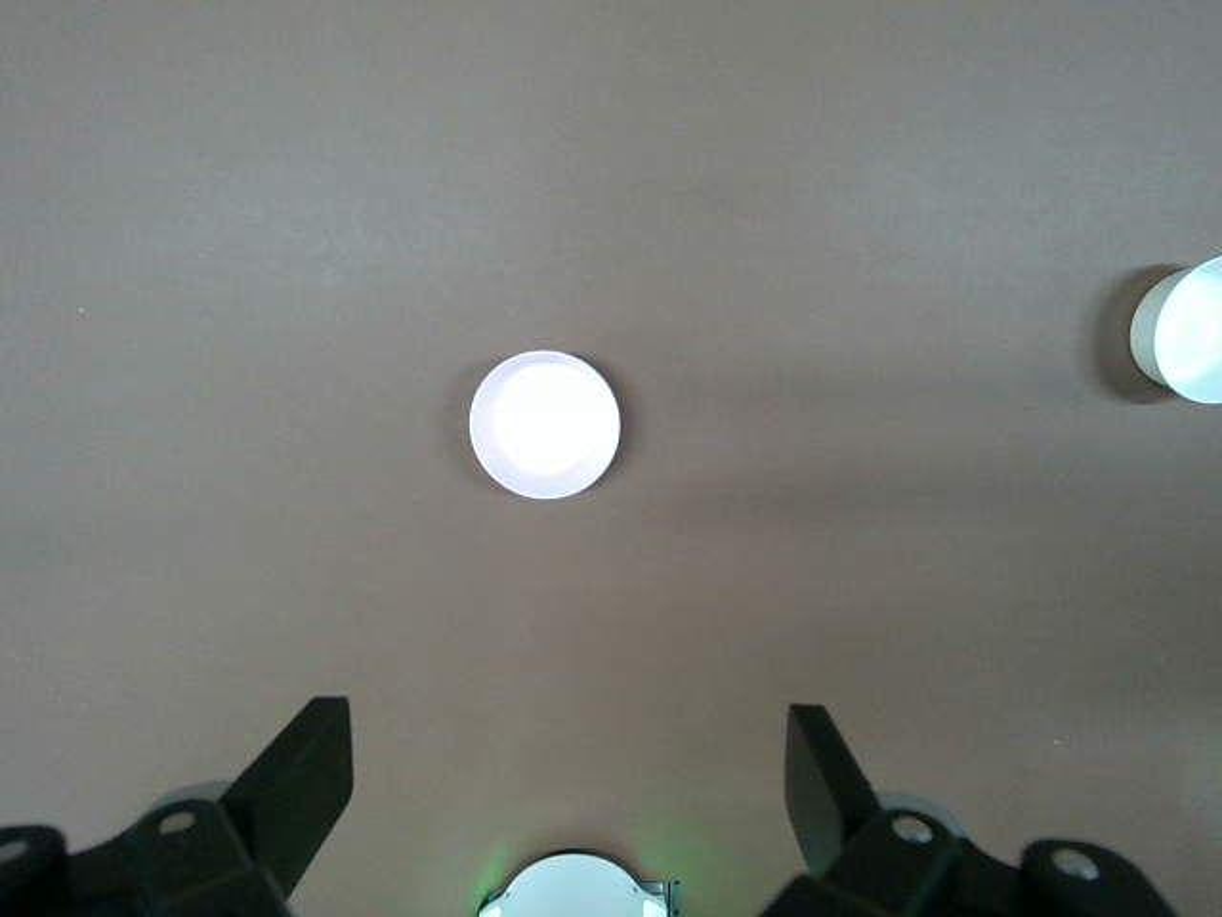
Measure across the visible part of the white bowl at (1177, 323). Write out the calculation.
Real size ≈ 9.6 cm
Opposite edges: (1176, 274), (1176, 392)
Apparent size = 392 - 274 = 118 px
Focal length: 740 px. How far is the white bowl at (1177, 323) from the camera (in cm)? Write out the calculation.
Depth = focal length · real size / apparent size = 740 · 9.6 / 118 = 60.2 cm
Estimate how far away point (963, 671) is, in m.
0.69
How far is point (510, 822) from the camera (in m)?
0.71
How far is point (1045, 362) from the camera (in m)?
0.64
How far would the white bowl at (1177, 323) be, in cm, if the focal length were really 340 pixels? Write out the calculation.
Depth = focal length · real size / apparent size = 340 · 9.6 / 118 = 27.7 cm
